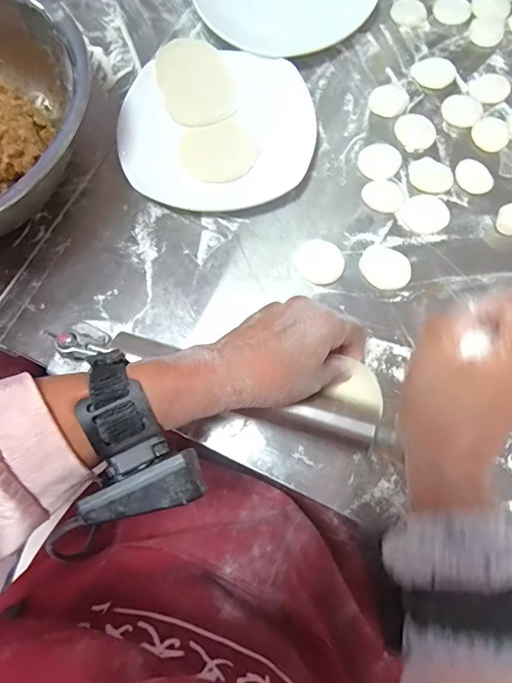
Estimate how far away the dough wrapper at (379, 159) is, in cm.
42.9
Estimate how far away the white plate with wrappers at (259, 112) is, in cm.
43.2
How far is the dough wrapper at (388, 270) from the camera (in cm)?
39.4
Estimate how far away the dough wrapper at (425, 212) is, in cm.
41.1
